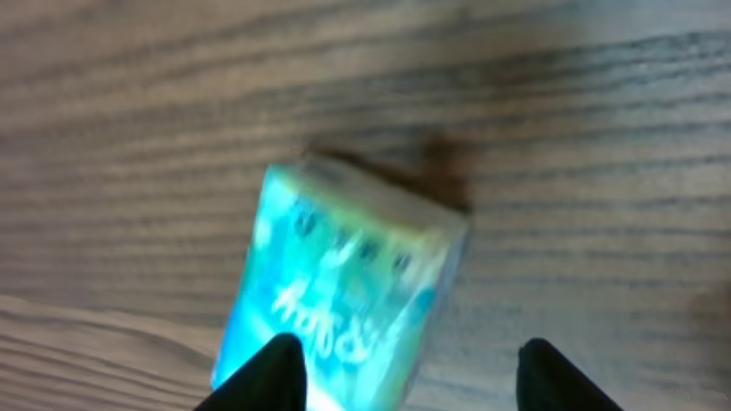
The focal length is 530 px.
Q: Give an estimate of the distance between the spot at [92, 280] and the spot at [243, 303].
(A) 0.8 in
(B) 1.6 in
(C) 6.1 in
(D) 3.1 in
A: (D) 3.1 in
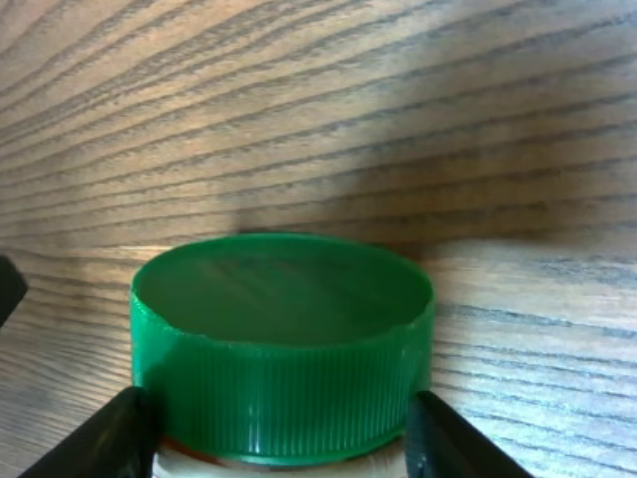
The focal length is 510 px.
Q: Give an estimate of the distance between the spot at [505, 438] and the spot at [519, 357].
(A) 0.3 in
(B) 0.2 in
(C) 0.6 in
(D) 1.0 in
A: (D) 1.0 in
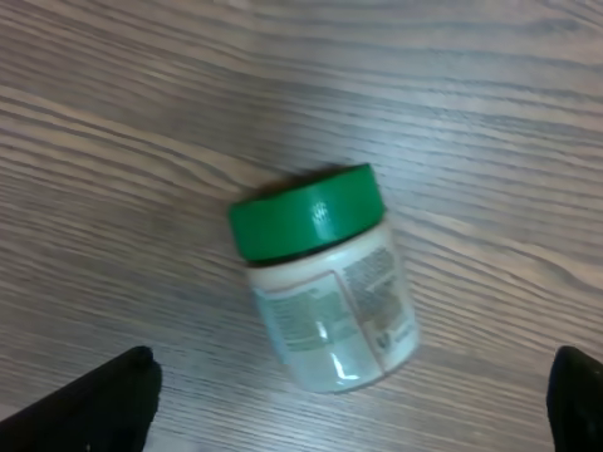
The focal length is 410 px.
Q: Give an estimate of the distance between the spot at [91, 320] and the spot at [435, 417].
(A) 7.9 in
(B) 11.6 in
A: (A) 7.9 in
